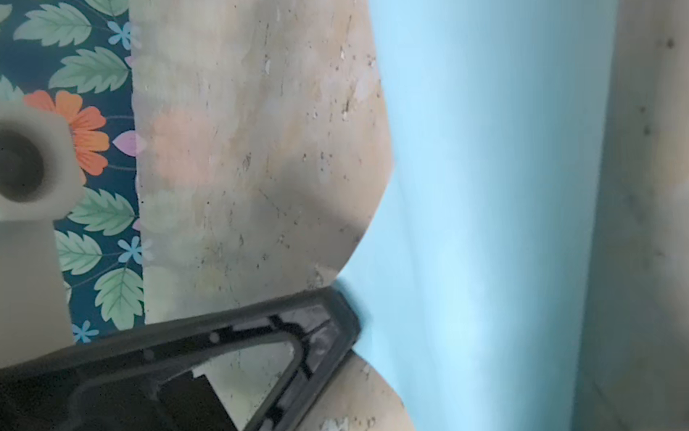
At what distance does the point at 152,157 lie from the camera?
59.0 centimetres

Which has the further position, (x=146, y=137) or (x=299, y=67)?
(x=146, y=137)

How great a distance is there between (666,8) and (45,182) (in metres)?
0.173

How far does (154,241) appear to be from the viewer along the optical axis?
0.618 m

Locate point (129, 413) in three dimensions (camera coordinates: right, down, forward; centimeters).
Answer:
(-5.1, 4.7, 14.2)

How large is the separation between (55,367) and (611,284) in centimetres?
12.4

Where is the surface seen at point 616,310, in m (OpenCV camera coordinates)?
(0.047, 0.016, 0.076)

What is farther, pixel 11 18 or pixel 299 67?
pixel 11 18

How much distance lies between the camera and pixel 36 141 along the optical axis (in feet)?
0.575

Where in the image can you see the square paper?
(495, 114)

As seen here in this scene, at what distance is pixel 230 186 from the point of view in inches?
12.08

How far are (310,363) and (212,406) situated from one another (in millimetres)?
44

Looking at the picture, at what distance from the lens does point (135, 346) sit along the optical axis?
0.438 feet

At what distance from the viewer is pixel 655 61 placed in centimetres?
6.7

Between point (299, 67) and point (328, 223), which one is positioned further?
point (299, 67)

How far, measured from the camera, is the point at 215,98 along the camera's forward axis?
33.2cm

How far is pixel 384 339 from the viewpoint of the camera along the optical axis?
130 millimetres

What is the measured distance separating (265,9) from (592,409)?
0.212 metres
